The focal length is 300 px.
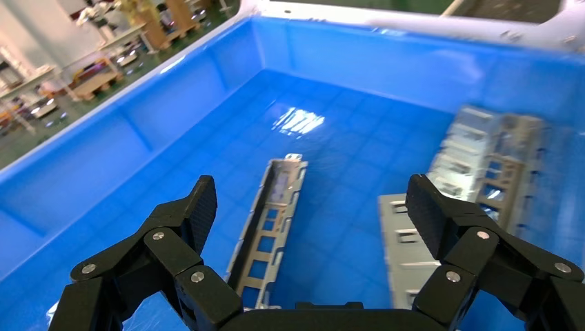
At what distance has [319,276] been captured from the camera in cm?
22.6

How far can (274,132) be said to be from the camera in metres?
0.351

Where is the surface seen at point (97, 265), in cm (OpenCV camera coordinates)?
(-6.1, 3.0, 9.3)

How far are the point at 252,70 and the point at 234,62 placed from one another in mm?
38

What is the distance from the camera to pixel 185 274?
87 millimetres

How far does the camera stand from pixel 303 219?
10.37 inches

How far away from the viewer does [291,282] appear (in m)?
0.228

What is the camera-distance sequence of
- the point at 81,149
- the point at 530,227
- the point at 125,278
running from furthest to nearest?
the point at 81,149
the point at 530,227
the point at 125,278

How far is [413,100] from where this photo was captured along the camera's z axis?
33.1cm

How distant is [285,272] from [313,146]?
0.458ft

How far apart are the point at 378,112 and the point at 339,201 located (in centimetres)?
12.9

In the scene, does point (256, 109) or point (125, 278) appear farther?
point (256, 109)

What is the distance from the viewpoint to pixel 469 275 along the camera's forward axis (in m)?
0.084

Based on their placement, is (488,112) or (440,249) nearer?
(440,249)

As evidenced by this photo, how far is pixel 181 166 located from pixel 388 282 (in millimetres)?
248

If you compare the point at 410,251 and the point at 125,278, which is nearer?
the point at 125,278

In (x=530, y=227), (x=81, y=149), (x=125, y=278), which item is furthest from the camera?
(x=81, y=149)

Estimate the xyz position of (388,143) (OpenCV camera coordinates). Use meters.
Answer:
(0.097, -0.026, 0.304)

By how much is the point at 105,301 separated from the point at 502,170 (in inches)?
10.59

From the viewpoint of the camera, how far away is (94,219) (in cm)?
30.8

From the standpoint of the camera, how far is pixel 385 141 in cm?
30.7

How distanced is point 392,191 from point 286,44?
0.805 ft

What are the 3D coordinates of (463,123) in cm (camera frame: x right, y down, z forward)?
(16.0, -4.3, 28.0)
